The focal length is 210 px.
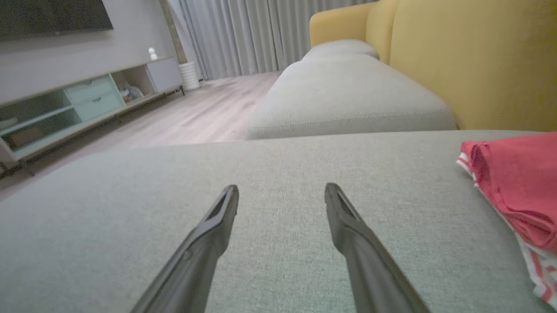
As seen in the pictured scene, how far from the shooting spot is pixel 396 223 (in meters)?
0.187

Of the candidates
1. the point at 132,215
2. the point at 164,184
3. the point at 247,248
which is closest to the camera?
the point at 247,248

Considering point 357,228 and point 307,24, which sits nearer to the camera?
point 357,228

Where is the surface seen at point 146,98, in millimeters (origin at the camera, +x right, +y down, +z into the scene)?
(-1461, -830, 2335)

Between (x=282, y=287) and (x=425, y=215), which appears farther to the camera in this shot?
(x=425, y=215)

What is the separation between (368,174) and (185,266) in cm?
23.2

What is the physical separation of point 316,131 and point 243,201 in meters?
0.376

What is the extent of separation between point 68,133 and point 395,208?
2303mm

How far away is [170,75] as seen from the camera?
2631 mm

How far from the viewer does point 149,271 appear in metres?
0.185

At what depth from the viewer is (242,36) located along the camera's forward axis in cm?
333.8

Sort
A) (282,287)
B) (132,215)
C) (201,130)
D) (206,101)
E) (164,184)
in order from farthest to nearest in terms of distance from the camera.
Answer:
(206,101)
(201,130)
(164,184)
(132,215)
(282,287)

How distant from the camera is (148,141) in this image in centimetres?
162.8

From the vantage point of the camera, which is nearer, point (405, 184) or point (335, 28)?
point (405, 184)

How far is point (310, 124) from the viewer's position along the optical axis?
559 millimetres

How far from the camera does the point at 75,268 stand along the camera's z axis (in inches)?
7.88

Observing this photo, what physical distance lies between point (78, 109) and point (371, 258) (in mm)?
2380

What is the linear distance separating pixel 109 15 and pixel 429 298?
3.344 meters

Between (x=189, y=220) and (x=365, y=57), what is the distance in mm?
1297

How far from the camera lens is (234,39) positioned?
11.123ft

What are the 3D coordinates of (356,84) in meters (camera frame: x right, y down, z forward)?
(0.248, -0.287, 0.683)

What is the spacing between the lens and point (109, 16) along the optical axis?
2.205m

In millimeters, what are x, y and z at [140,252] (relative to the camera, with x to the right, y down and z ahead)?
(-134, 76, 204)
